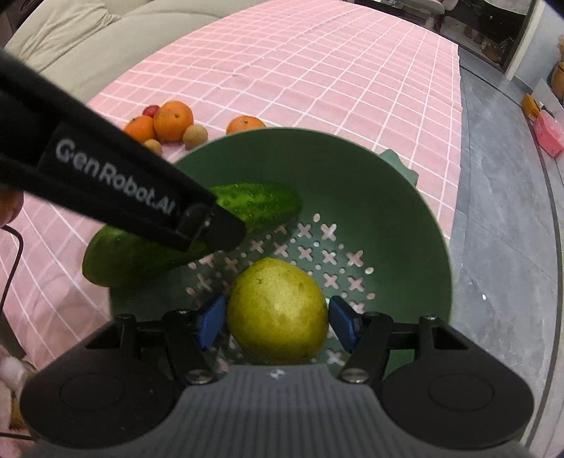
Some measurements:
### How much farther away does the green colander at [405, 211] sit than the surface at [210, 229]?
53 millimeters

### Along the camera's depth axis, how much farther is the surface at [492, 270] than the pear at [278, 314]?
524 millimeters

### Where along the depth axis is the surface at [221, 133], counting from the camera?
285 millimeters

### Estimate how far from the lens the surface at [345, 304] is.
121 millimeters

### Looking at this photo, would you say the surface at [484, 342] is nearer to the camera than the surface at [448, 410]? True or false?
false

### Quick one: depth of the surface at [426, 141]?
292 millimeters

